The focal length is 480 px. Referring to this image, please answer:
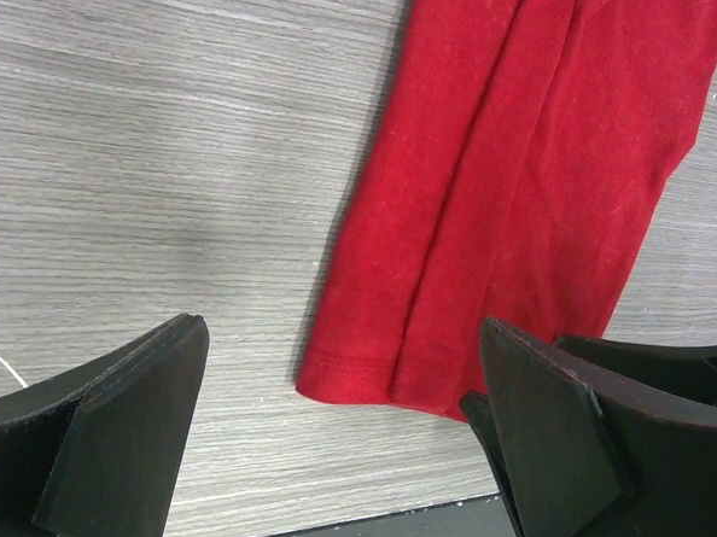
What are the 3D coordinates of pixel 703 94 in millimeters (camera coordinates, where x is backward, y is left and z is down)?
(-321, -233, -118)

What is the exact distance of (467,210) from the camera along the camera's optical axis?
259mm

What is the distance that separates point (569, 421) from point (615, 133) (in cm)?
26.3

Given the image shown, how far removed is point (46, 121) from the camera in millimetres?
180

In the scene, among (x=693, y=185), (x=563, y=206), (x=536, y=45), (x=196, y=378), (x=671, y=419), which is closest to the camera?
(x=671, y=419)

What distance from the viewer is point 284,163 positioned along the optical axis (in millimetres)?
221

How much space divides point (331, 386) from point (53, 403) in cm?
17.7

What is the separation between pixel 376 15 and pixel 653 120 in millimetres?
203

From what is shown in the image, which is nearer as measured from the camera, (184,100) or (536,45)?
(184,100)

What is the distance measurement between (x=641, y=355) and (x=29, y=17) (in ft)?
1.08

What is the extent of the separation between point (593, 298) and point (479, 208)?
0.382 feet

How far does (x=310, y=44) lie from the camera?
21.5 cm

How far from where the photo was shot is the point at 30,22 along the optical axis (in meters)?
0.17

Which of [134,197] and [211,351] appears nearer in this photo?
[134,197]

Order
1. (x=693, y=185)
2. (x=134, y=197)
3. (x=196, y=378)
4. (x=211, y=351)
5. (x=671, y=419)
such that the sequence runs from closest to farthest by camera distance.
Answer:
(x=671, y=419), (x=196, y=378), (x=134, y=197), (x=211, y=351), (x=693, y=185)

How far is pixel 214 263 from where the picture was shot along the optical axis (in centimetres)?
21.7

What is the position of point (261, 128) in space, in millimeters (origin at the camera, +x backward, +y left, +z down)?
(-214, 44, -63)

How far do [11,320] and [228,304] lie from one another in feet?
0.29

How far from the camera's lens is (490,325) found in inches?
5.60

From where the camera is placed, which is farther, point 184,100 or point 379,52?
point 379,52

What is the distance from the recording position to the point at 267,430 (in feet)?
0.80

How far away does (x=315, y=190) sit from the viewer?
0.23 meters

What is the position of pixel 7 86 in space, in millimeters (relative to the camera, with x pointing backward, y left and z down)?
(-173, 131, -68)
